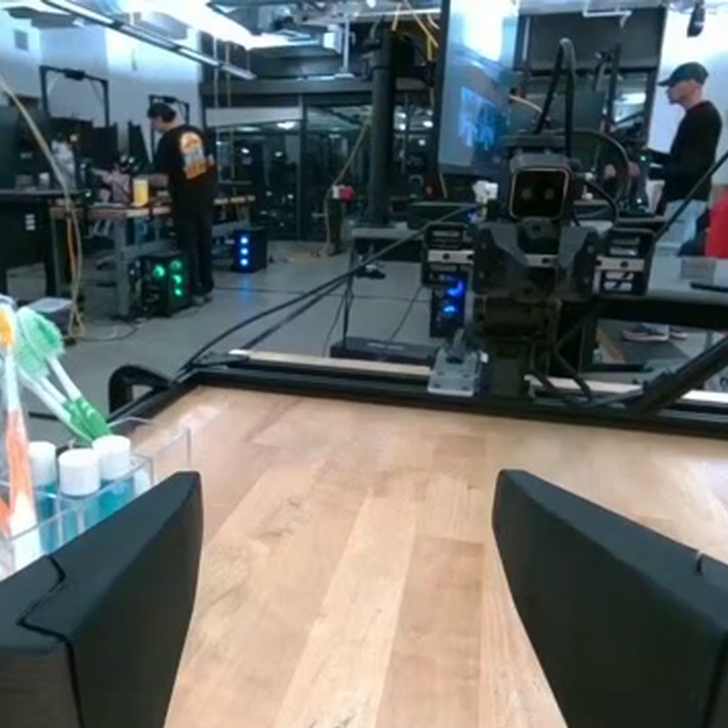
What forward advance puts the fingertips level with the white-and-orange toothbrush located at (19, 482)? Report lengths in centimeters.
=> 22.8 centimeters.
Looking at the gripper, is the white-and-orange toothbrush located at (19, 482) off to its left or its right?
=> Left.
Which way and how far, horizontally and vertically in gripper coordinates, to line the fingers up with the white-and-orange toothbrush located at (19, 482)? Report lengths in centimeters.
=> Left by 15.6 centimeters; down by 12.4 centimeters.
